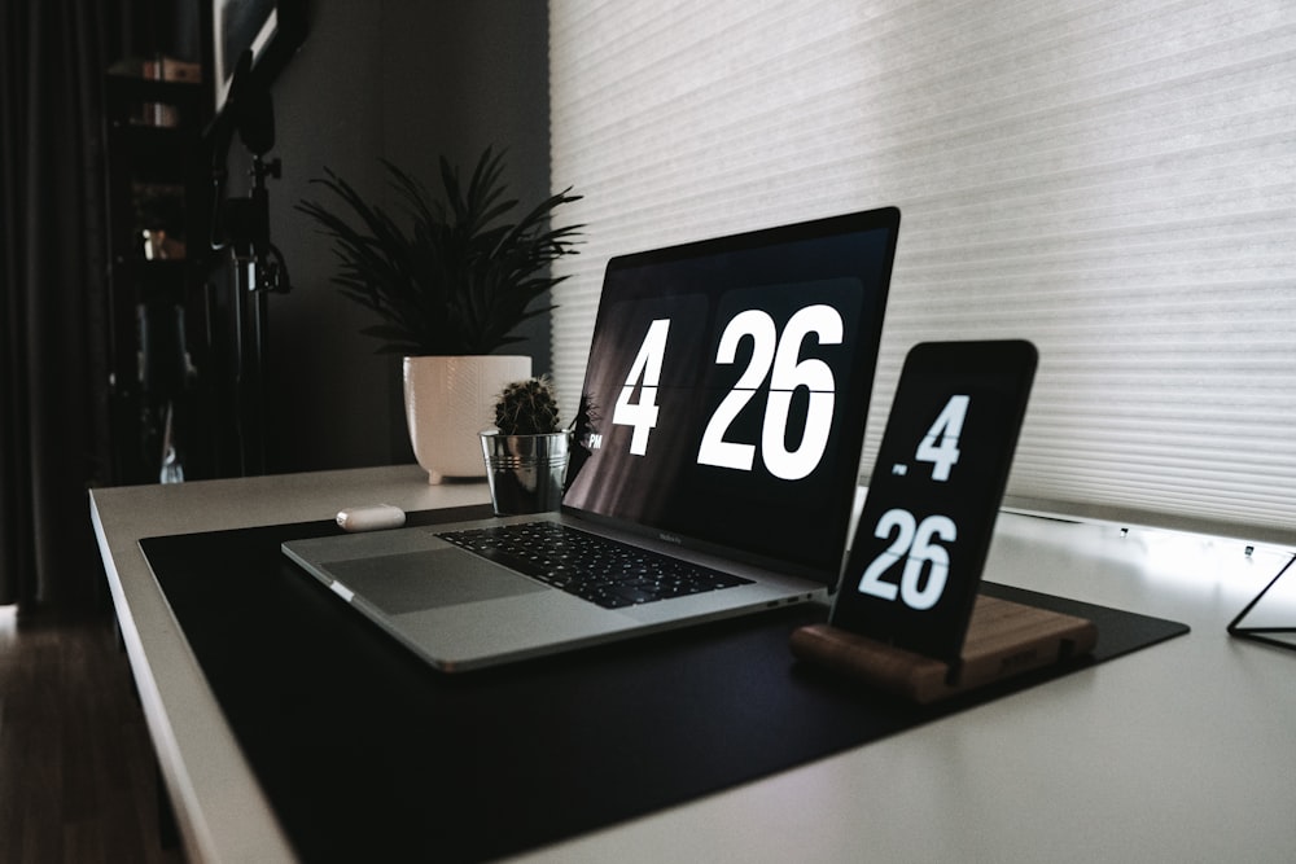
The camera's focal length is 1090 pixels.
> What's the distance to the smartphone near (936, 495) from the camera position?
51.6 centimeters.
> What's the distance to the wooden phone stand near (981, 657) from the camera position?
49.9 centimeters.
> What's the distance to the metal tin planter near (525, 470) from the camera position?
91.9 centimeters.
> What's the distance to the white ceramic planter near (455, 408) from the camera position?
114.3 centimeters.
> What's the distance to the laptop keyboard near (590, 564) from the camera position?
67.5 centimeters.
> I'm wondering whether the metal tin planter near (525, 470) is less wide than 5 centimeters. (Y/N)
N.
